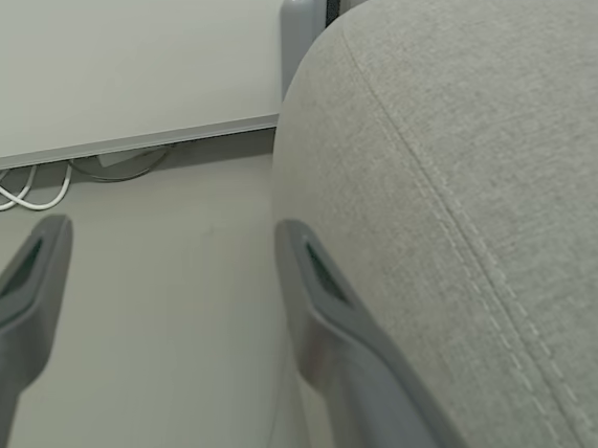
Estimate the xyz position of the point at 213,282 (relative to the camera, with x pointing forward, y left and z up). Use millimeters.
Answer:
(602, 102, -69)

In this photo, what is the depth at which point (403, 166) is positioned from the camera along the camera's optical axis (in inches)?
8.98

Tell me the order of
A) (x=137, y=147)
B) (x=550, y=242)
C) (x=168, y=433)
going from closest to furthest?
(x=550, y=242), (x=168, y=433), (x=137, y=147)

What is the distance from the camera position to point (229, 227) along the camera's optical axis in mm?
667

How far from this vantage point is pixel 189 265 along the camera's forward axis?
2.031 feet

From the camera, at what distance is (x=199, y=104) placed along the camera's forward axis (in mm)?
670

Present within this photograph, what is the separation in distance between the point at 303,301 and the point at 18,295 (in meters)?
0.047

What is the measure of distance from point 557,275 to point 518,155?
5.3 centimetres

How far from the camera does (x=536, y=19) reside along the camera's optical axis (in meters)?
0.266

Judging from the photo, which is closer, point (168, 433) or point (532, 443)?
point (532, 443)

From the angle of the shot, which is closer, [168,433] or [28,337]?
[28,337]

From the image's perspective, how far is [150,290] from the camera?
587 mm

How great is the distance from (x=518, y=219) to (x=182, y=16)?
1.664 feet

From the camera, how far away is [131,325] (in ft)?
1.809

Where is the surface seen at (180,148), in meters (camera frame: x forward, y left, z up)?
(0.789, 0.186, 0.121)

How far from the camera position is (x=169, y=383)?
50.5cm

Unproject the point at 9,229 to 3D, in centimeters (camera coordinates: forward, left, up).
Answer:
(64.7, 40.1, -1.0)

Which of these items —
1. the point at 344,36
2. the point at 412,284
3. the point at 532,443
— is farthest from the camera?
the point at 344,36

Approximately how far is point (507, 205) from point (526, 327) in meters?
0.045

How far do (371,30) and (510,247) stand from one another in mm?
176

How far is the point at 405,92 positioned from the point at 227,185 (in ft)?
1.623

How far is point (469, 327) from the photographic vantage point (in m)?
0.176

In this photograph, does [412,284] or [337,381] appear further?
[412,284]
